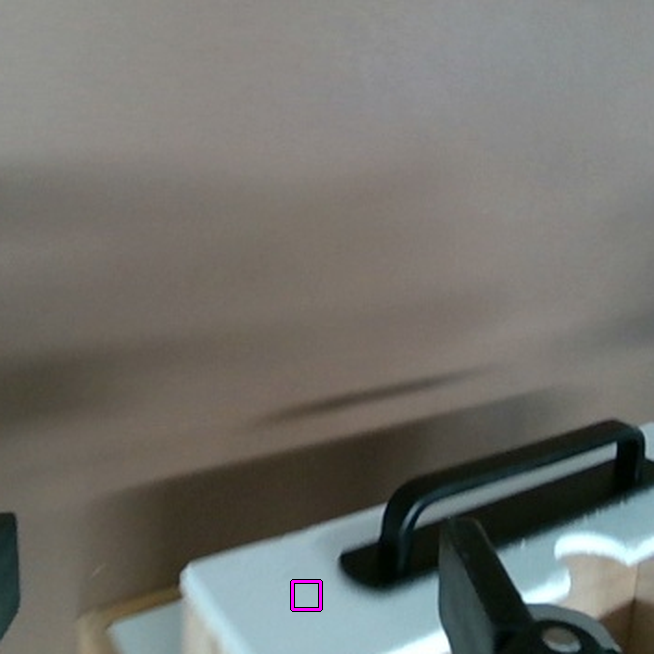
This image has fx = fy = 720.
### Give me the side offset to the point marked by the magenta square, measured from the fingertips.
2.2 centimeters right

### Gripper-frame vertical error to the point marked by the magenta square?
8.5 centimeters down

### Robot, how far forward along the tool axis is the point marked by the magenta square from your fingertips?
11.9 centimeters

